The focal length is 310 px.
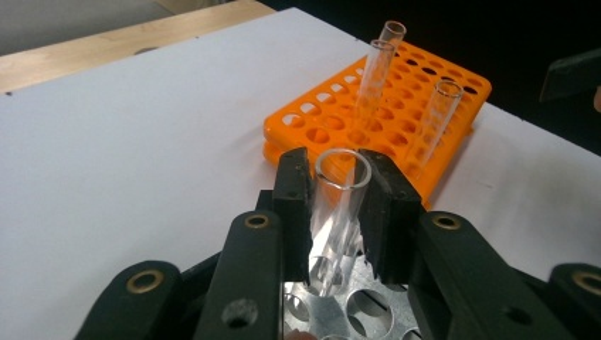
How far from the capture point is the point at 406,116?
25.7 cm

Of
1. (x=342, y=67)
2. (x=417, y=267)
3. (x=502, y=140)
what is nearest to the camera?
(x=417, y=267)

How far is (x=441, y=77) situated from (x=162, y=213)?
29.6 cm

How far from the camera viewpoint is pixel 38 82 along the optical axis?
11.15 inches

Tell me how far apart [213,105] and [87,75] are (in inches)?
5.07

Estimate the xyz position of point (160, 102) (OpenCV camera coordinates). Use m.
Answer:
(-0.133, -0.065, 0.293)

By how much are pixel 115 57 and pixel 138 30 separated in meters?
0.075

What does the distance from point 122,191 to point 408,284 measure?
0.688ft

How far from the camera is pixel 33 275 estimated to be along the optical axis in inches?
6.86

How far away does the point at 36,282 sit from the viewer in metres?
0.172

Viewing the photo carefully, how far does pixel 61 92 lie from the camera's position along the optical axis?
0.917ft

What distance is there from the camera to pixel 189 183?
0.772ft

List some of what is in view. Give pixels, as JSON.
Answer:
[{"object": "clear glass tube", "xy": [338, 213]}]

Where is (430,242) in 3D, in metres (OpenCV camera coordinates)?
(0.028, 0.016, 0.067)

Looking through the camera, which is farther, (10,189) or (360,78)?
(360,78)

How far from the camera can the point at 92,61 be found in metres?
0.351

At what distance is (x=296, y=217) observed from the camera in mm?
80

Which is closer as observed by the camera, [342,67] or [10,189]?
[10,189]
